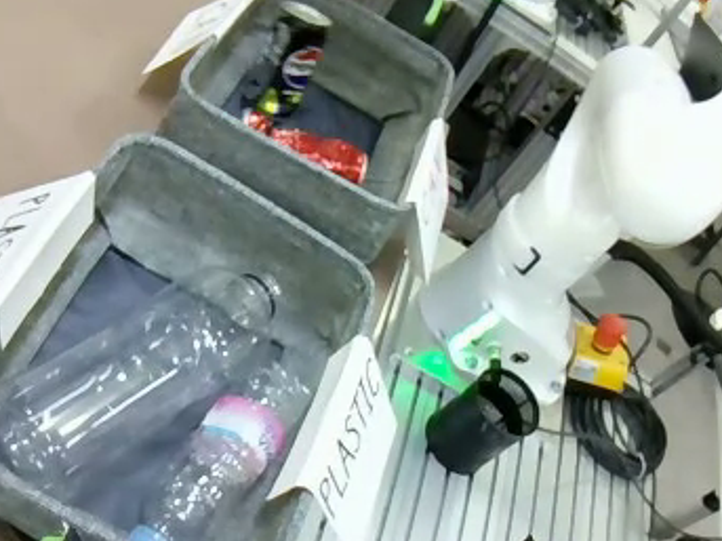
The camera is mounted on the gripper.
Let me know the depth of the spot at pixel (653, 81).
Answer:
0.690 m
Tell me which of the CAN basket at (400, 59) and the spot at pixel (121, 295) is more distant from the lens.
Answer:
The CAN basket at (400, 59)
The spot at pixel (550, 26): less than 0.9 m from camera?
Answer:
No
From the camera's point of view, is the spot at pixel (83, 428) or the spot at pixel (419, 371) farther away?
Answer:
The spot at pixel (419, 371)
